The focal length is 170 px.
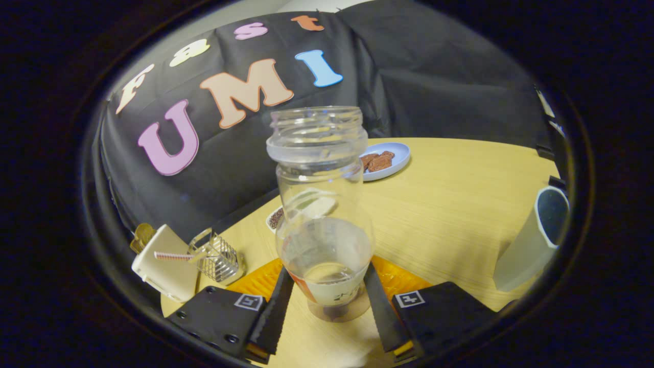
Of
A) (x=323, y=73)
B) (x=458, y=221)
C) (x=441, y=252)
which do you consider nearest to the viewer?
(x=441, y=252)

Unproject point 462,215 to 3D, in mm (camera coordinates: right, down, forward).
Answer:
(213, 48, 210)

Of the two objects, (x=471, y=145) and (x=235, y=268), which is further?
(x=471, y=145)

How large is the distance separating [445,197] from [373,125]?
737mm

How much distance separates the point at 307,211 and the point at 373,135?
912 mm

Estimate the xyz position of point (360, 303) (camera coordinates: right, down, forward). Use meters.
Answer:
(0.033, 0.149, 0.148)

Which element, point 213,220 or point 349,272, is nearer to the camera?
point 349,272

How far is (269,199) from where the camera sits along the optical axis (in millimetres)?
624

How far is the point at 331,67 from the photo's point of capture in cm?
62.5

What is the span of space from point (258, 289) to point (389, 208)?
25.9cm

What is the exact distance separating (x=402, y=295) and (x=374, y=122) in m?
0.963

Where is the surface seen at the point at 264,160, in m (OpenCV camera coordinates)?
(-0.263, -0.134, 0.602)

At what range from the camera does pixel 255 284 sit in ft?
0.284

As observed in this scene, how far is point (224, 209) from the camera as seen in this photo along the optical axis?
562 mm

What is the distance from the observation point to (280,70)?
0.516 m

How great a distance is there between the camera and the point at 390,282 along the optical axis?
0.301ft

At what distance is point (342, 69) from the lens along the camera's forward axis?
65.6 cm

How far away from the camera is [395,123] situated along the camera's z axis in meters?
0.939

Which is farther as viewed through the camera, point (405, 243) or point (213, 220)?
point (213, 220)

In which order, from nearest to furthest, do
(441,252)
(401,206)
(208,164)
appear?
1. (441,252)
2. (401,206)
3. (208,164)

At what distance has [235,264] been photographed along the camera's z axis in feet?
0.788

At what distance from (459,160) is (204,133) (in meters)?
0.831

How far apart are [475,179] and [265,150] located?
67.8 centimetres
